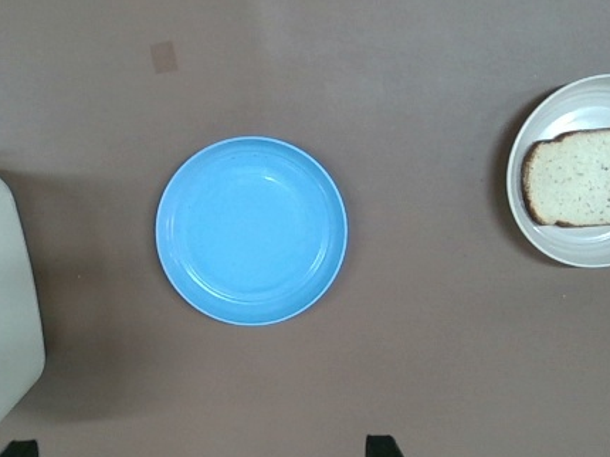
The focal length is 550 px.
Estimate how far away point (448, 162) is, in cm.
58.5
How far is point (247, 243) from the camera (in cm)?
59.0
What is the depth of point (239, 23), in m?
0.561
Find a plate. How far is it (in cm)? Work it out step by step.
Location: (592, 246)
Endpoints: (598, 75), (598, 266)
Apparent size = 266 − 75 = 191 px
Real size ≈ 19.8 cm
Distance from the camera = focal length × real size / apparent size = 550 × 19.8 / 191 = 57.0 cm
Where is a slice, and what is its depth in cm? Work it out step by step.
Location: (589, 172)
Endpoints: (586, 131), (594, 225)
Apparent size = √((594 − 586)² + (225 − 131)²) = 94 px
Real size ≈ 9.8 cm
Distance from the camera = focal length × real size / apparent size = 550 × 9.8 / 94 = 57.3 cm
